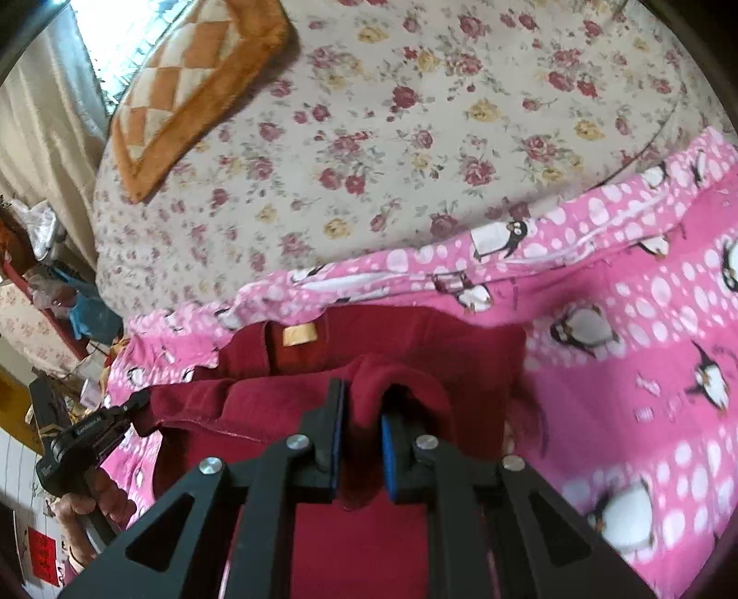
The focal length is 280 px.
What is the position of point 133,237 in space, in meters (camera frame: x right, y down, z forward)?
(-0.468, -0.163, 0.441)

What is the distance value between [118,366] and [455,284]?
70.0cm

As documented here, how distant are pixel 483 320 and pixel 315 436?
179 mm

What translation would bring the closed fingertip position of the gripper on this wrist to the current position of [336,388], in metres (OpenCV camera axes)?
(-0.009, -0.007, -0.020)

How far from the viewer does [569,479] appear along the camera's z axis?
104 mm

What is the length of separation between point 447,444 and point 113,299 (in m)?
0.93

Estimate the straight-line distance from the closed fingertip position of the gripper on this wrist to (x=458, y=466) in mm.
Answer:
69

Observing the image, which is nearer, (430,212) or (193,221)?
(430,212)

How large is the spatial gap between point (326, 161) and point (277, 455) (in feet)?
0.89

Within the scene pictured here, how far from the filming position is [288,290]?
300mm

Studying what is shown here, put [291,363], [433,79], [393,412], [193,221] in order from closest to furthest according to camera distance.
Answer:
[393,412] < [433,79] < [291,363] < [193,221]

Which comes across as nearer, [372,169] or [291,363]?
[372,169]

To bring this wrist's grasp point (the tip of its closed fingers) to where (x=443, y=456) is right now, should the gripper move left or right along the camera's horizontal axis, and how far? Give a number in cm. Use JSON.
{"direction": "right", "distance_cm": 2.3}

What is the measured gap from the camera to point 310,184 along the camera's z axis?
27.0 cm

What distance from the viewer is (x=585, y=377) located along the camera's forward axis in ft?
0.45

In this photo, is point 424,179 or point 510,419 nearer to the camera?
point 510,419

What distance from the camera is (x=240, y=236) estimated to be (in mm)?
329

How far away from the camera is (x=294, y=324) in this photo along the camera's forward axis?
313 millimetres

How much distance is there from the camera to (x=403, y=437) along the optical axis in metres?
0.08

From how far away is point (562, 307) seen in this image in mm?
179

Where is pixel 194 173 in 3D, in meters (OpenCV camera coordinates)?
(-0.225, -0.198, 0.310)

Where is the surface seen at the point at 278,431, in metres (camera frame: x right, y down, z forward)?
(-0.045, 0.066, 0.148)

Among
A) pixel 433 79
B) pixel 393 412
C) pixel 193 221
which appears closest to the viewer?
pixel 393 412

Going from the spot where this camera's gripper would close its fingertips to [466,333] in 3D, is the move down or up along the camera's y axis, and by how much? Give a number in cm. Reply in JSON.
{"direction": "up", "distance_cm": 2.2}

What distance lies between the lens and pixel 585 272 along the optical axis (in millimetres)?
172

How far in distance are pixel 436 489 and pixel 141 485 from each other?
0.57 m

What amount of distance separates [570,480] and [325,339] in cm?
24.3
